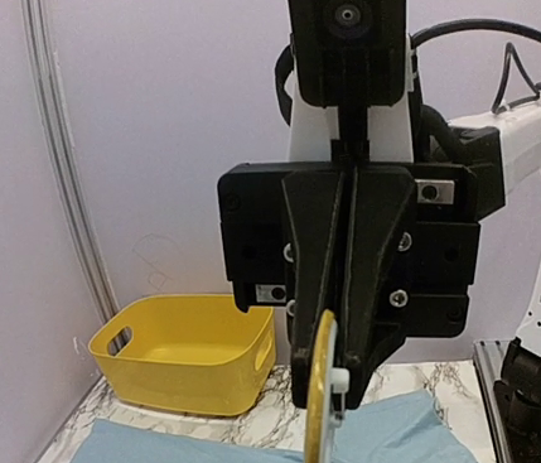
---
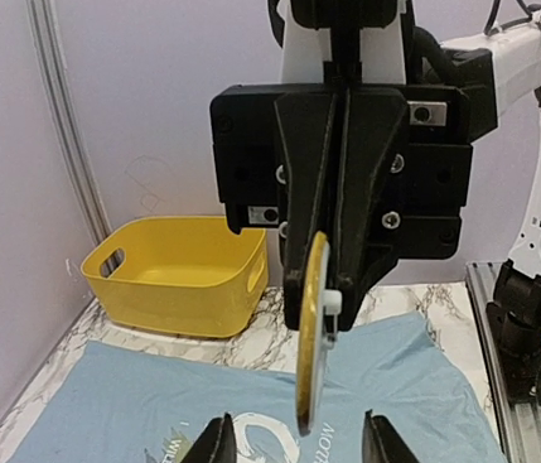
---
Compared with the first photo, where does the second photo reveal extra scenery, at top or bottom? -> bottom
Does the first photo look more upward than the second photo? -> yes
